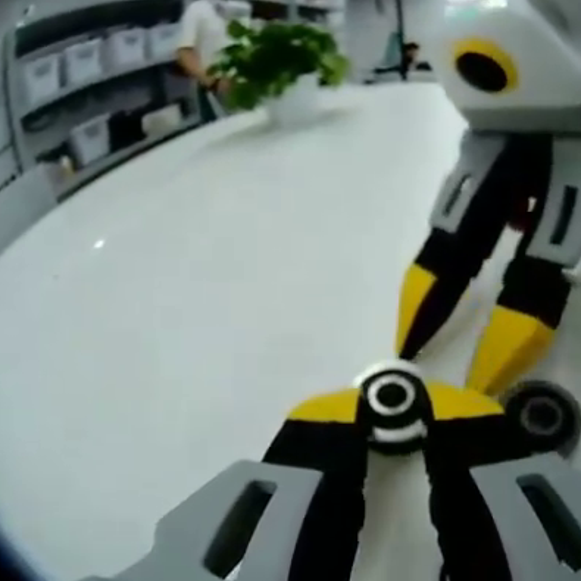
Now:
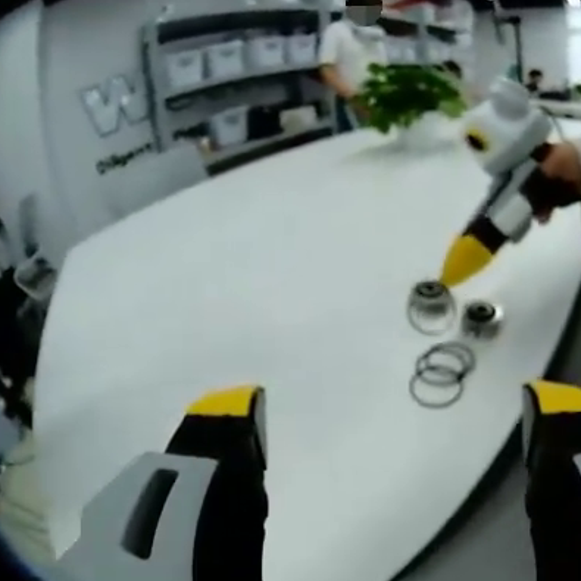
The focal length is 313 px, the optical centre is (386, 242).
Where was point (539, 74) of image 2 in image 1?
[416, 47]
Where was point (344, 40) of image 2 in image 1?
[206, 19]
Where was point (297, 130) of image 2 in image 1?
[161, 133]
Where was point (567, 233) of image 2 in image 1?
hidden
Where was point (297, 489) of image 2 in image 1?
out of view
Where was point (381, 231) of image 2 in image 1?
[252, 250]
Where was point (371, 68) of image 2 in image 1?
[232, 33]
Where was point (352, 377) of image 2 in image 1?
out of view
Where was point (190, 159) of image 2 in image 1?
[37, 185]
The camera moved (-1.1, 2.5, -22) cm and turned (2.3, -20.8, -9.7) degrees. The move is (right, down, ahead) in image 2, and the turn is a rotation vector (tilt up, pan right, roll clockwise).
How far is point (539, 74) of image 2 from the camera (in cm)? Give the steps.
Match in image 1: (416, 47)
Lens distortion: too large to triangulate
Estimated depth ≈ 381.2 cm
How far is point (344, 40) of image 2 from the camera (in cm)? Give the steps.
Match in image 1: (206, 19)
Lens distortion: too large to triangulate
Estimated depth ≈ 145.1 cm
